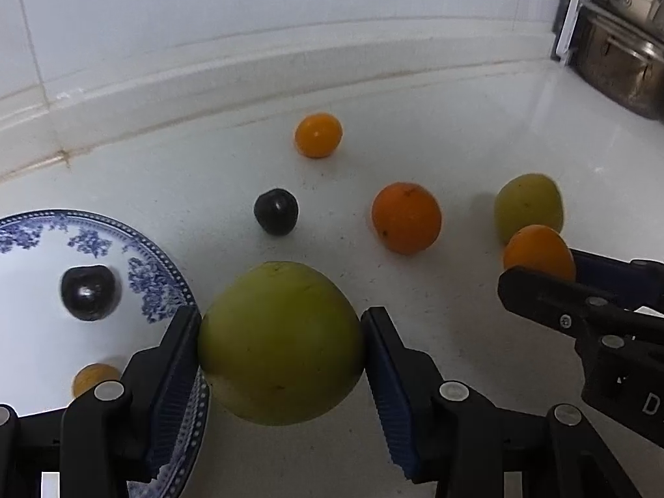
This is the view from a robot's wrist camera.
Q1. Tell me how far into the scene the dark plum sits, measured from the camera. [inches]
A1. 6.9

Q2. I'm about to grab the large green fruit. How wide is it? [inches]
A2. 1.7

